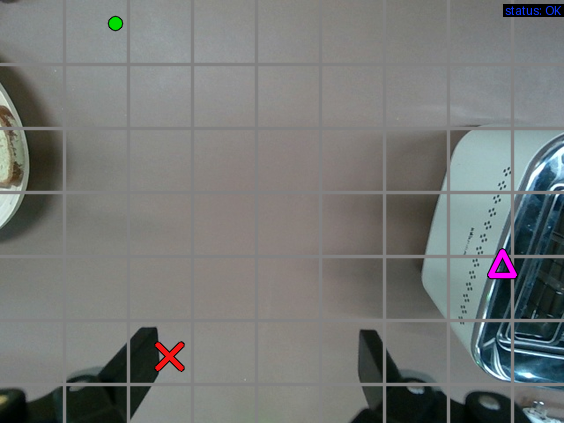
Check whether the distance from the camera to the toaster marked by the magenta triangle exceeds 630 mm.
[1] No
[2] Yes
[1]
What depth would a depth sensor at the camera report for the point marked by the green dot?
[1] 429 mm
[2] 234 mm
[1]
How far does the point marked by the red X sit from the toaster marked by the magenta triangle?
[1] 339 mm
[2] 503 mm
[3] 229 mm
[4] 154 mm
[2]
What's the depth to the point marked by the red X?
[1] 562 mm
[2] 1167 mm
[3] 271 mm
[1]
